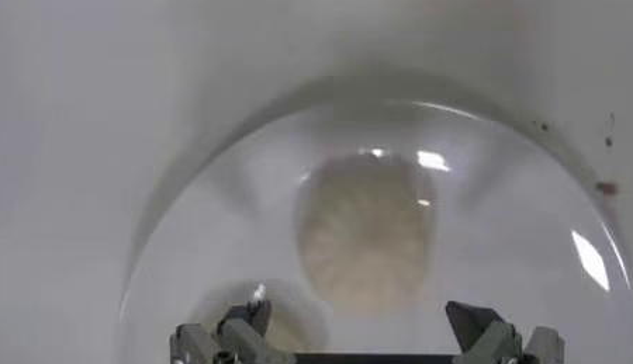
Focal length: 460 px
Input: Along the viewing direction, how far away is pixel (576, 82)? I need it in m. No need to be exact.
Output: Roughly 0.29 m from the viewpoint.
Input: Looking at this photo, what's the depth of pixel (48, 274)? I need it in m. No need to be exact.
Output: Looks like 0.29 m.
Input: Estimate how far from the lens pixel (497, 245) is. I need it in m. No need to be exact.
Output: 0.29 m or so.
Input: How far does the camera sit from pixel (214, 63)? I need it in m. No need to be exact.
Output: It's 0.29 m away.
Input: Estimate depth: pixel (592, 18). I need it in m. No need to be exact.
Output: Maybe 0.29 m.
Input: I'd like the distance from the camera to pixel (393, 20). I need it in m. No need to be exact.
Output: Roughly 0.29 m.
Input: distance camera pixel (169, 76)
I need it in m. No need to be exact.
Output: It's about 0.29 m away.
